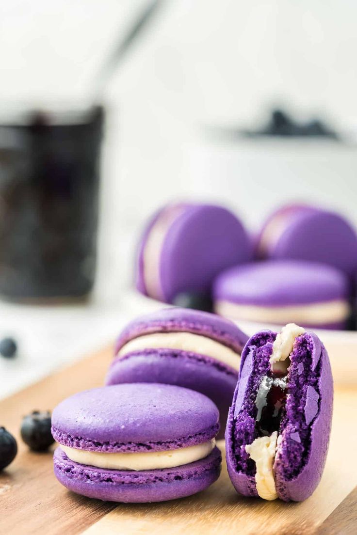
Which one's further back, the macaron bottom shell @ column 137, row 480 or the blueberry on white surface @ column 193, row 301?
blueberry on white surface
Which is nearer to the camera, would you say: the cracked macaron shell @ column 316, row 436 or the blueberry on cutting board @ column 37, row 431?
cracked macaron shell
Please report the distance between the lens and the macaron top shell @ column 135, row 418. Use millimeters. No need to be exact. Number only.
306
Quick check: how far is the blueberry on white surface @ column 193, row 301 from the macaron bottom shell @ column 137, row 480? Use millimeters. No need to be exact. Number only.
157
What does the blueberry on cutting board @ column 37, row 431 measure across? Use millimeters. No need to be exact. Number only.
12
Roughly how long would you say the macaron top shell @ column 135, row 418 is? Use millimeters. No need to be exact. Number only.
44
